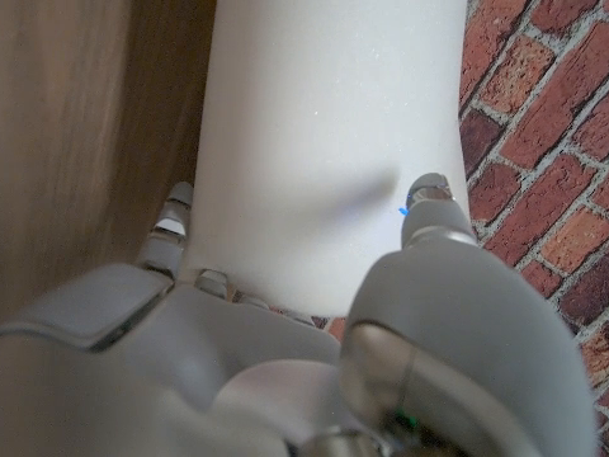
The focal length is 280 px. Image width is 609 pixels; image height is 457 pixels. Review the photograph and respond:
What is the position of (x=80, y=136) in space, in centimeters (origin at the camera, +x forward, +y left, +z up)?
(13.6, 11.4, 4.3)

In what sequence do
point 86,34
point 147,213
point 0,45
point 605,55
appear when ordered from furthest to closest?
point 605,55 > point 147,213 > point 86,34 > point 0,45

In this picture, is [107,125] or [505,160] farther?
[505,160]

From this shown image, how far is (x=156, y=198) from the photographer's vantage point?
21.3 centimetres

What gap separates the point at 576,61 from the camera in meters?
0.421

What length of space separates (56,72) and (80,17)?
0.024 m

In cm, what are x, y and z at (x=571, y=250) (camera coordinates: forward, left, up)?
(46.5, -40.6, -3.2)

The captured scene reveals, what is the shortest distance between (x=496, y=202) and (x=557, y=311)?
0.642 ft

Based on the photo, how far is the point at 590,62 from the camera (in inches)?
16.46

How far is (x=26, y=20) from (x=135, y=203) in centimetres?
11.1

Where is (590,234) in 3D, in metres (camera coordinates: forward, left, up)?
(0.456, -0.424, -0.009)

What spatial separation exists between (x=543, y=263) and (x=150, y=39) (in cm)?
58.4

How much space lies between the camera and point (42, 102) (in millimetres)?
115

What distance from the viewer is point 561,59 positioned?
42.4 centimetres

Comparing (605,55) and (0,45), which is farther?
(605,55)

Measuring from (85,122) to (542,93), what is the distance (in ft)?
1.809

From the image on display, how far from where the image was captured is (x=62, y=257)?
0.520 feet

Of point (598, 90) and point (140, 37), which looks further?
point (598, 90)

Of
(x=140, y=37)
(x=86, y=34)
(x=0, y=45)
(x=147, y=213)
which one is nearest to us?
(x=0, y=45)

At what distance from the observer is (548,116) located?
0.438 meters

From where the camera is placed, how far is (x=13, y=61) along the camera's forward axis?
3.95 inches

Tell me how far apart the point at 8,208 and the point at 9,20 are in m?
0.072

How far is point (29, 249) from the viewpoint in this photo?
0.137 metres
